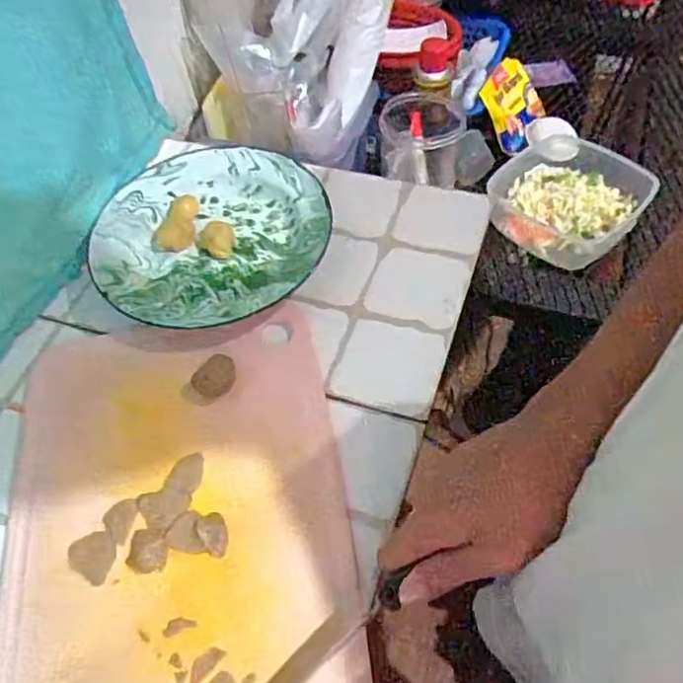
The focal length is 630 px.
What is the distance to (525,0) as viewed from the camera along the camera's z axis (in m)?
1.026

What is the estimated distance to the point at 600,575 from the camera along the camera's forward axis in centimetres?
28.2

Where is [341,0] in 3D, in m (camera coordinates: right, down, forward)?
(-0.001, -0.380, 0.701)

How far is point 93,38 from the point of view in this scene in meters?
0.550

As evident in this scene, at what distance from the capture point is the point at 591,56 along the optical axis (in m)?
1.117

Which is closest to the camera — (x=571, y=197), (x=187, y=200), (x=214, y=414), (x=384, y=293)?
(x=214, y=414)

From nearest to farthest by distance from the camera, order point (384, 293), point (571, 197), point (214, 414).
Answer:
point (214, 414) < point (384, 293) < point (571, 197)

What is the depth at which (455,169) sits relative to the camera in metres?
0.830

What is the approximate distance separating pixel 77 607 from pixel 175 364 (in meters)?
0.186

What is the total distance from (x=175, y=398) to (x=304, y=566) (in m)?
0.165

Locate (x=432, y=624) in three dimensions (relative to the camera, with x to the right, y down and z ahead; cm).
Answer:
(6.2, 19.4, 43.0)

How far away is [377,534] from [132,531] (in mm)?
169

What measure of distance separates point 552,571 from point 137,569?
0.877 ft

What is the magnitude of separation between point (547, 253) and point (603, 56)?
0.567m

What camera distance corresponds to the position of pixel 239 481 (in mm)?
453

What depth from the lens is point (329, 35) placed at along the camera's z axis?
709mm

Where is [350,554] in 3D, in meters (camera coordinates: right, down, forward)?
(0.006, 0.142, 0.421)

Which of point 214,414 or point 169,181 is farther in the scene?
point 169,181

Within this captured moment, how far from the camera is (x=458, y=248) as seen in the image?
1.835ft

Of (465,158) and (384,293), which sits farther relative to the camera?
(465,158)

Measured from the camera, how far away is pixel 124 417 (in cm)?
48.4

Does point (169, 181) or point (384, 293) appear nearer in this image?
point (384, 293)

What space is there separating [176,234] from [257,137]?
18.4cm
